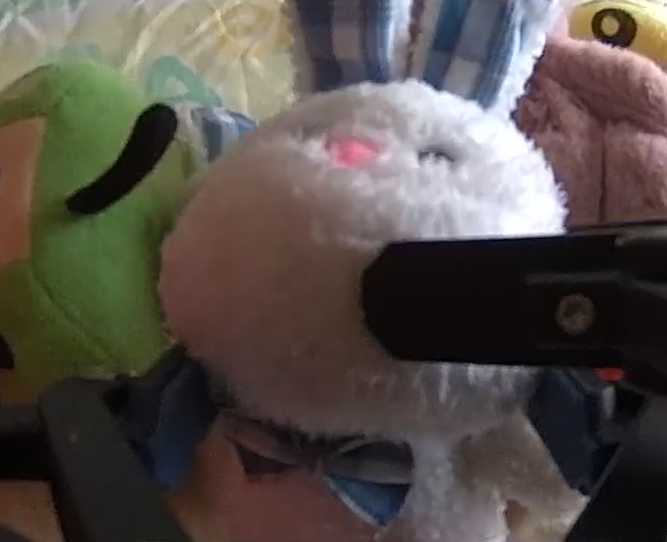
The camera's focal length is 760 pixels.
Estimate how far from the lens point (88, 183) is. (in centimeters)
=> 19.5 centimeters from the camera.
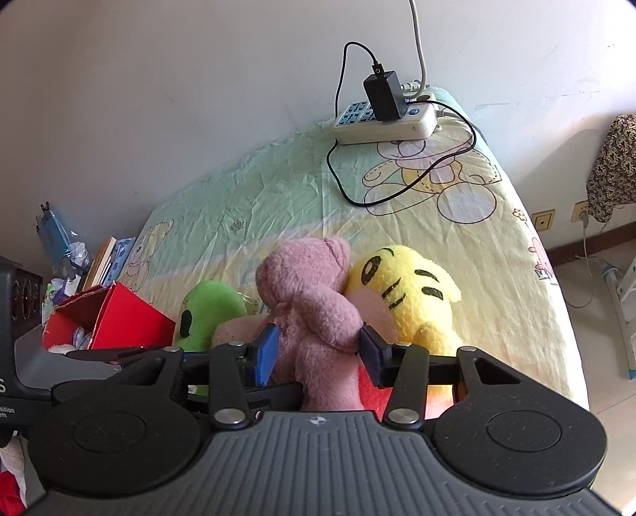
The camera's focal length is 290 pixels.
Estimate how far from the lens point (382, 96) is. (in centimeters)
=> 34.4 centimeters from the camera.
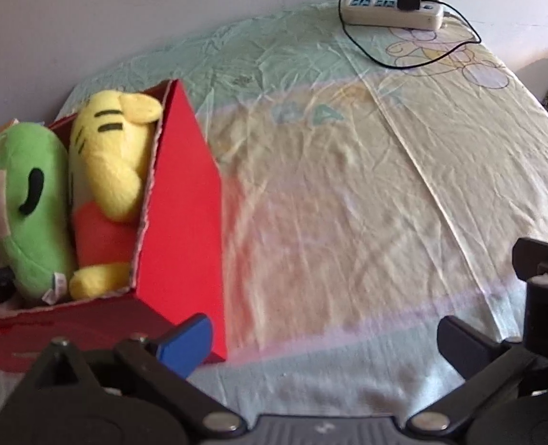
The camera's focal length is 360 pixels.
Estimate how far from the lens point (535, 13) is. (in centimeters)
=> 55.9 centimeters from the camera.
